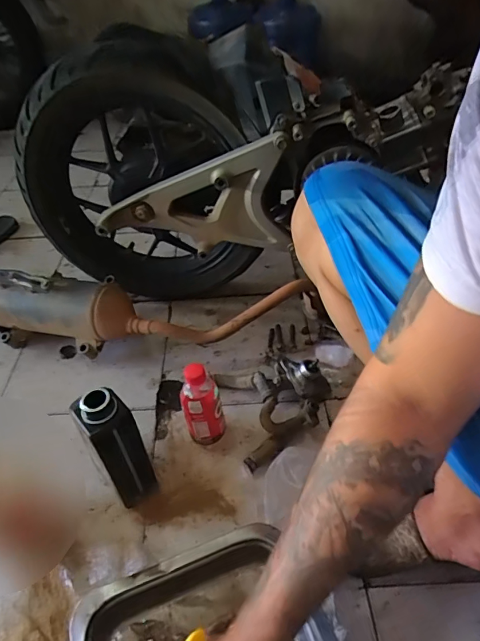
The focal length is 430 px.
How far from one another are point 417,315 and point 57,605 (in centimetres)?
57.0

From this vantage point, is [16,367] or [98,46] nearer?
[98,46]

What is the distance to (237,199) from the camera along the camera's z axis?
29.87 inches

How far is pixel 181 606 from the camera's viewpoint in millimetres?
541

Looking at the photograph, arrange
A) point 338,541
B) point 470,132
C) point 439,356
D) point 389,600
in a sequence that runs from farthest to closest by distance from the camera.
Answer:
1. point 389,600
2. point 338,541
3. point 439,356
4. point 470,132

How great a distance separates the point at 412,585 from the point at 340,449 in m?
0.353

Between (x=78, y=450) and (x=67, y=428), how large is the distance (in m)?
0.050

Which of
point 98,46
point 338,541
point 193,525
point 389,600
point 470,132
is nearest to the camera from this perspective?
point 470,132

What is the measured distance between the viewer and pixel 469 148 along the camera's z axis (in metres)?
0.229

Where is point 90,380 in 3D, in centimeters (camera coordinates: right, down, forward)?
(-28.6, 11.5, 82.4)

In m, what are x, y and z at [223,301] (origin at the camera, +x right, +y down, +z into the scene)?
(-0.038, -0.043, 0.998)

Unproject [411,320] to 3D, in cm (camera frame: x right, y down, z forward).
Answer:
(12.0, 0.0, 30.0)

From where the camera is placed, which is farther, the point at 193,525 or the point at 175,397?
the point at 175,397

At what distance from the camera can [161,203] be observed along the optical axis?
30.84 inches

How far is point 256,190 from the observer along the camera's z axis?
28.87 inches

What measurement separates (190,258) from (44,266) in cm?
45.4

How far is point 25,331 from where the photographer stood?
0.885 m

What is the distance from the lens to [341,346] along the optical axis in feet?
2.811

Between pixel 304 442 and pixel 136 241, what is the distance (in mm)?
718

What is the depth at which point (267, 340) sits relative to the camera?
90.4 centimetres

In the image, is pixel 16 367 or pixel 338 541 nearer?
pixel 338 541

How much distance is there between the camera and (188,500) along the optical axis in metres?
0.652

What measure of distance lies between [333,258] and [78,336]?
57.2 centimetres
